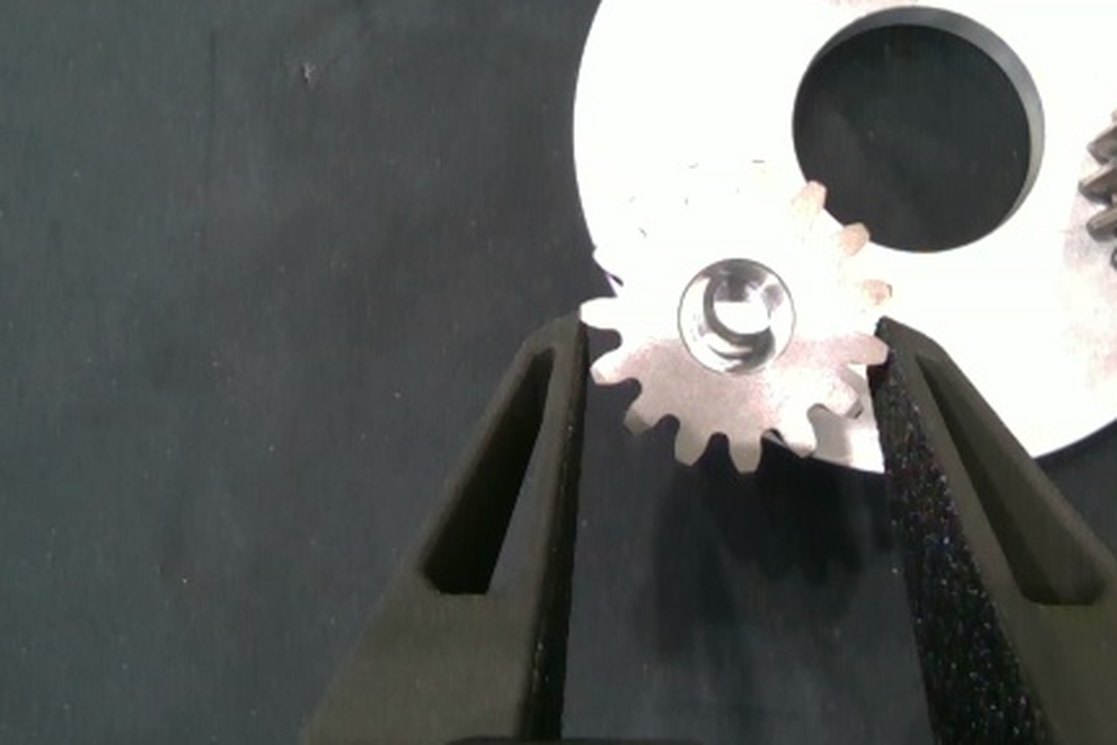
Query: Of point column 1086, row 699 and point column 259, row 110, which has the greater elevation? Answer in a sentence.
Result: Of point column 1086, row 699 and point column 259, row 110, point column 1086, row 699 is higher.
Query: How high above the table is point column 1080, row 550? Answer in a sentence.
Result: Measured up from the table, point column 1080, row 550 is at 9.0cm.
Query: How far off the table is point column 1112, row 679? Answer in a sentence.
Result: Measured up from the table, point column 1112, row 679 is at 10.1cm.
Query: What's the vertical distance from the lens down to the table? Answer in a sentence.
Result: The camera is 17.3cm above the table.
